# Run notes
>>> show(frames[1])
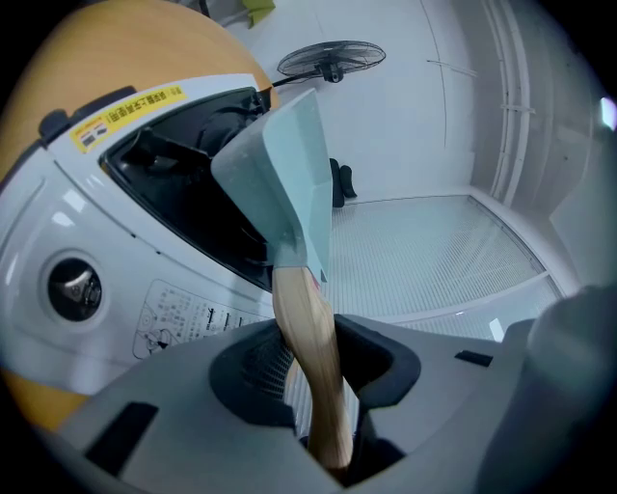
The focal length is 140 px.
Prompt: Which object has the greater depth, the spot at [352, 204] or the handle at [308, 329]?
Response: The spot at [352, 204] is the farther one.

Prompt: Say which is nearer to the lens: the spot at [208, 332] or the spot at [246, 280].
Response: I'd say the spot at [208, 332].

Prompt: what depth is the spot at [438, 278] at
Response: That's 58.4 cm.

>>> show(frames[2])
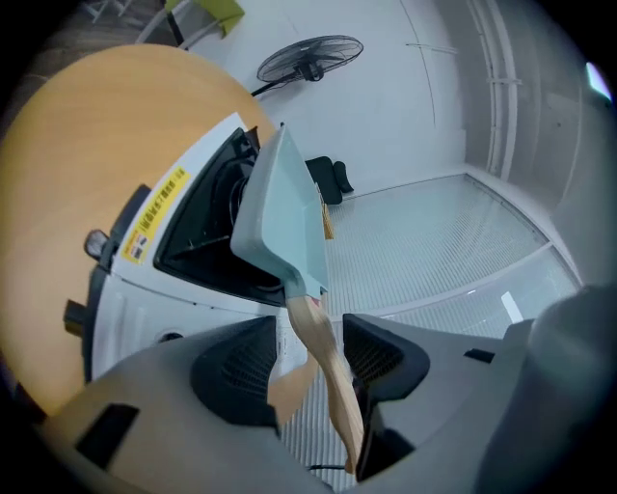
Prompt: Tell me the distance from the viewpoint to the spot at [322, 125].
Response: 107.4 cm or so.

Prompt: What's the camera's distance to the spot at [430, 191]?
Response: The camera is 99.5 cm from the spot at [430, 191].

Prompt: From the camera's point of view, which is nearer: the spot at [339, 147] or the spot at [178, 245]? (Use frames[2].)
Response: The spot at [178, 245] is nearer.

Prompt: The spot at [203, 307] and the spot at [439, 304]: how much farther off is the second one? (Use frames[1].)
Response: I'd say 42.2 cm.

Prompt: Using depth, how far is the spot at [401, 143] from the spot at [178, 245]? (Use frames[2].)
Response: I'd say 164.3 cm.

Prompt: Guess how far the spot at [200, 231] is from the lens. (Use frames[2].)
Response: 9.7 cm from the camera.

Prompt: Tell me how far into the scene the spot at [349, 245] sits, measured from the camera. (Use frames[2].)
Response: The spot at [349, 245] sits about 94.1 cm away.

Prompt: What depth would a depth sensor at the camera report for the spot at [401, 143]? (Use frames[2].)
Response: 104.7 cm.

